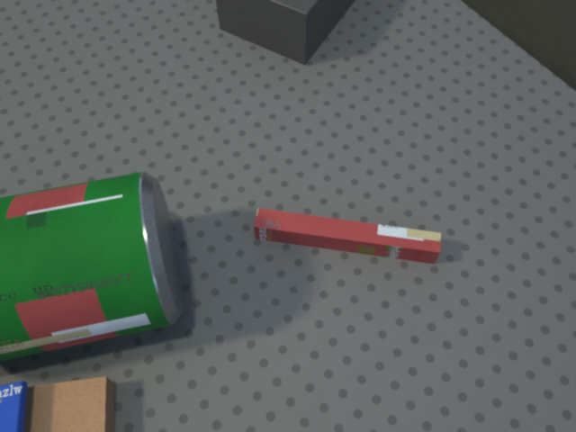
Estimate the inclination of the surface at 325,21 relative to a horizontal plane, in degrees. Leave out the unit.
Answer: 90
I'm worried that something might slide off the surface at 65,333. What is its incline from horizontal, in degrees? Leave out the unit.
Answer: 79
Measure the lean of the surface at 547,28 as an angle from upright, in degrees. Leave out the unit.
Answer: 0
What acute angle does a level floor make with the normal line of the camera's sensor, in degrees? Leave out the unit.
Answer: 61
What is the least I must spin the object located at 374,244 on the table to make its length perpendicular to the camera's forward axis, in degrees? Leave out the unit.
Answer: 9
